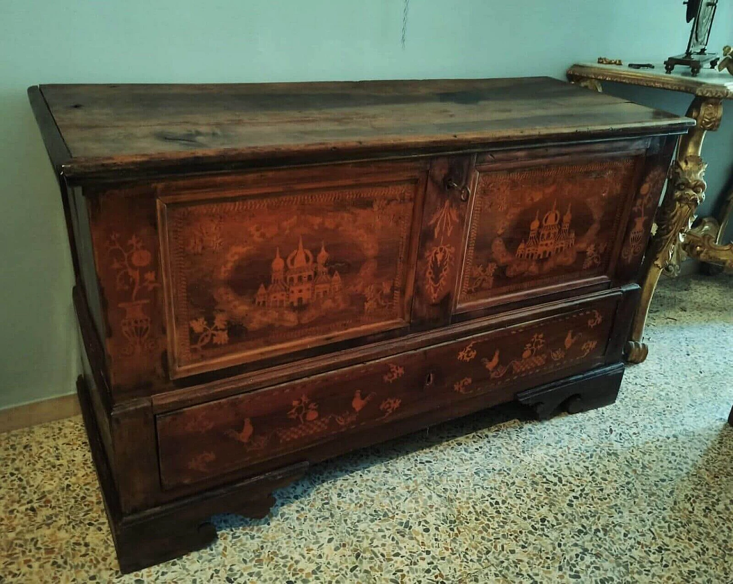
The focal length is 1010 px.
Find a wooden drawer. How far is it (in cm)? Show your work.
Location: (376, 393)
Endpoints: (160, 455), (610, 327)
Span in pixels = √((610 - 160)² + (455 - 327)²) = 468 px
True span ≈ 105.8 cm
Depth = focal length × true span / span in pixels = 1010 × 105.8 / 468 = 228.3 cm
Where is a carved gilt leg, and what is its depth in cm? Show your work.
Location: (676, 214)
Endpoints: (630, 361), (711, 97)
Span in pixels = √((711 - 630)² + (361 - 97)²) = 276 px
True span ≈ 75.2 cm
Depth = focal length × true span / span in pixels = 1010 × 75.2 / 276 = 275.2 cm
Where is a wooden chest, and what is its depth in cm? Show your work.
Location: (337, 272)
Endpoints: (85, 339), (659, 185)
Span in pixels = √((659 - 85)² + (339 - 185)²) = 594 px
True span ≈ 126.5 cm
Depth = focal length × true span / span in pixels = 1010 × 126.5 / 594 = 215.1 cm
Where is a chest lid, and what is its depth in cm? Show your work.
Location: (316, 123)
Endpoints: (44, 128), (685, 118)
Span in pixels = √((685 - 44)² + (128 - 118)²) = 641 px
True span ≈ 135.1 cm
Depth = focal length × true span / span in pixels = 1010 × 135.1 / 641 = 212.9 cm
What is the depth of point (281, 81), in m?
2.442
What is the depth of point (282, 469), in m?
2.218
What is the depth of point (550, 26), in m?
2.781
